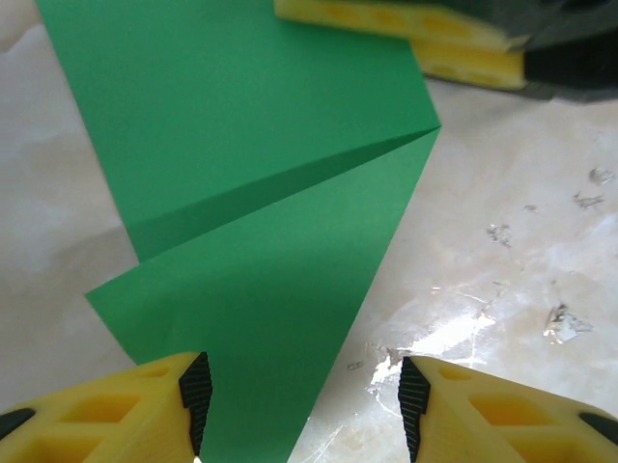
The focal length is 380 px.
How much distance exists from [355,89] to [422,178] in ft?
0.125

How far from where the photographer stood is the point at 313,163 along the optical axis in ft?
0.414

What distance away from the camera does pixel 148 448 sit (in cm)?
6.0

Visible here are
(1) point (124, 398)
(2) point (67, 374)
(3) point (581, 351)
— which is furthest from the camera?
(3) point (581, 351)

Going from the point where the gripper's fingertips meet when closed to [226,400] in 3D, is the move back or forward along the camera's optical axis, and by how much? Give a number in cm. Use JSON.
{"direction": "forward", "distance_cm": 2.2}

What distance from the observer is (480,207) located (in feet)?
0.440

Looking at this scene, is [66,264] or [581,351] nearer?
[66,264]

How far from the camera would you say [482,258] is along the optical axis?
0.439 ft

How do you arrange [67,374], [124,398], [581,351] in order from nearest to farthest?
[124,398]
[67,374]
[581,351]

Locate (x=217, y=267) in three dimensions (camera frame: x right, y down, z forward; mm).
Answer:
(-26, 10, 115)

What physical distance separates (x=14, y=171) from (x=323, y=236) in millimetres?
97

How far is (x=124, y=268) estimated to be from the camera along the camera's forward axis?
11.9cm

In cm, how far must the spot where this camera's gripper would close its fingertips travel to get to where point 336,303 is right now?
3.1

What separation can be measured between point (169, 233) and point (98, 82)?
0.174ft

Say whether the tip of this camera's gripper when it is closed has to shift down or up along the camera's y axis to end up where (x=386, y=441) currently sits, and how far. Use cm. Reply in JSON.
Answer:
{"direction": "down", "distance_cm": 3.6}

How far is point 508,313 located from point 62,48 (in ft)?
0.568

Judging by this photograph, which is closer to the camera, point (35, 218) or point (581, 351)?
point (35, 218)

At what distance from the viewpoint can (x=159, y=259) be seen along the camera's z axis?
11.3 cm

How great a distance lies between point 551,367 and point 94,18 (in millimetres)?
196

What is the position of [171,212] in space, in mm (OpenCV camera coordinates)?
(-42, -7, 121)

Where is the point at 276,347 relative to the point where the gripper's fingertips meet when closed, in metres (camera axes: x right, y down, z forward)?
(-0.009, 0.001, 0.024)

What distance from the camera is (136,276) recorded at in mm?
112

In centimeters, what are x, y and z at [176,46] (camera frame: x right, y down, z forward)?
(-4.1, -6.1, 12.2)

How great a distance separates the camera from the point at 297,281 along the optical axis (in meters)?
0.117

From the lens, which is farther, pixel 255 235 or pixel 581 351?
pixel 581 351

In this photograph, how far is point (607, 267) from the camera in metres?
0.140

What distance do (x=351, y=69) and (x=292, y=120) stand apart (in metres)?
0.027
